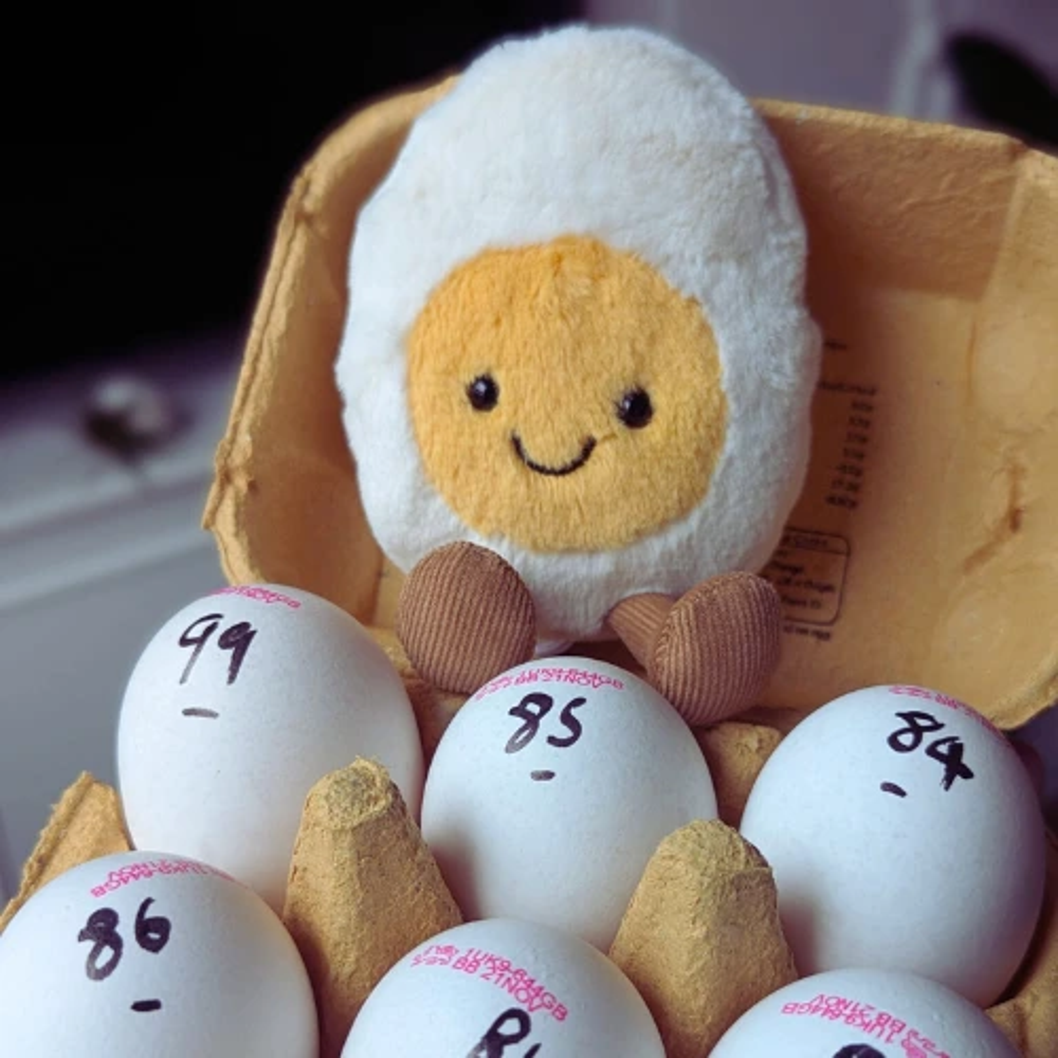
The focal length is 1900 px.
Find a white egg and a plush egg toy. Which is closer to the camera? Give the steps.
White egg: at (254, 728), depth ~ 28.0 cm
Plush egg toy: at (585, 365), depth ~ 31.2 cm
Comparison: 28.0 < 31.2
Closer: white egg
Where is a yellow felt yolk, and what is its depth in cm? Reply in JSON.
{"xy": [566, 394], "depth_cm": 31.2}
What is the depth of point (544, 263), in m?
0.313
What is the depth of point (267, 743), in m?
0.280
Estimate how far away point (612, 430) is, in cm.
31.3
